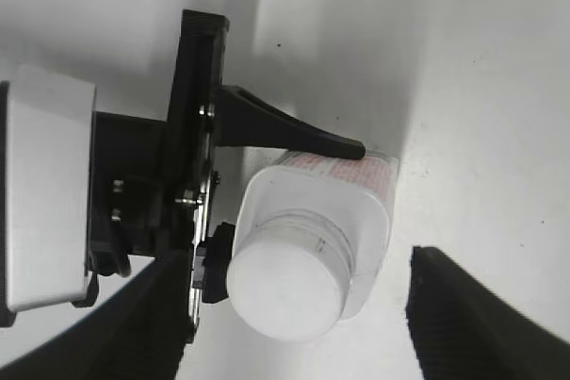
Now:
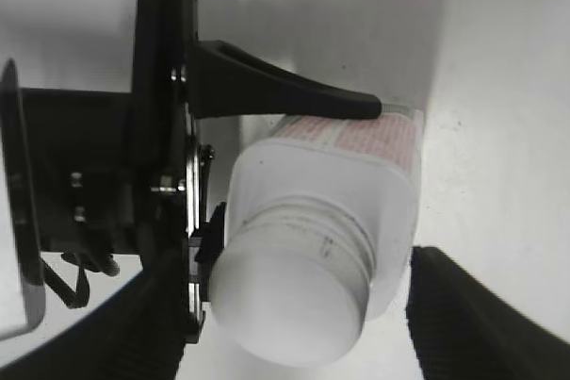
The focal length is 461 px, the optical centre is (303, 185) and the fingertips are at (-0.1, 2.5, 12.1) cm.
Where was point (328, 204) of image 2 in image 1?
[322, 216]
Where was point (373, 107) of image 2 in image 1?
[359, 150]
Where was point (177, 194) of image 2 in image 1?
[194, 207]
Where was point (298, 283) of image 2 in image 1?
[298, 270]
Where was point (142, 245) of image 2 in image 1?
[158, 248]
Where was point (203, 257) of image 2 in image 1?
[209, 262]
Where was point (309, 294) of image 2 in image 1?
[306, 280]
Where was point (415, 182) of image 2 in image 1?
[389, 207]
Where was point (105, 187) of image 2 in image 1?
[141, 193]
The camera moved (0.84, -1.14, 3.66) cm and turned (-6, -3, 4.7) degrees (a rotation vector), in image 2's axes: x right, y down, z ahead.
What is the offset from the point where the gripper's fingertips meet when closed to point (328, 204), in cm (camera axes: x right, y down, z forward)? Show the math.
Same point in image 1: (322, 216)
Lens distortion: small
With the camera's turn undone = (322, 216) rotated by (6, 3, -4.7) degrees = (347, 165)
Disparity in y = 165 - 204 = -39 px
Pixels from centre = 165 - 185 = -20 px
Depth = (focal length * move down - pixels from centre * move ahead) / disparity = (461 * (-1.14) - (-20) * 3.66) / (-39) = (-525.54 - (-73.2)) / (-39) = -452.34 / (-39) = 11.6 cm
Right of the camera = (x - centre x) * depth / focal length = (328 - 303) * 11.6 / 461 = 0.6 cm
Down from the camera = (y - centre y) * depth / focal length = (204 - 185) * 11.6 / 461 = 0.5 cm
From the fingertips = (right, down, depth) - fingertips = (0.6, 0.5, 11.6) - (-0.1, 2.5, 12.1) = (0.7, -2.0, -0.5) cm
Between the fingers? no
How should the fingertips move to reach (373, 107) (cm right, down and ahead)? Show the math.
Same point in image 1: (359, 150)
Lens distortion: small
With the camera's turn undone = (359, 150) rotated by (6, 3, -4.7) degrees = (379, 95)
Disparity in y = 95 - 107 = -12 px
Pixels from centre = 95 - 185 = -90 px
Depth = (focal length * move down - pixels from centre * move ahead) / disparity = (461 * (-1.14) - (-90) * 3.66) / (-12) = (-525.54 - (-329.4)) / (-12) = -196.14 / (-12) = 16.3 cm
Right of the camera = (x - centre x) * depth / focal length = (373 - 303) * 16.3 / 461 = 2.5 cm
Down from the camera = (y - centre y) * depth / focal length = (107 - 185) * 16.3 / 461 = -2.8 cm
From the fingertips = (right, down, depth) - fingertips = (2.5, -2.8, 16.3) - (-0.1, 2.5, 12.1) = (2.6, -5.3, 4.2) cm
Between the fingers? no
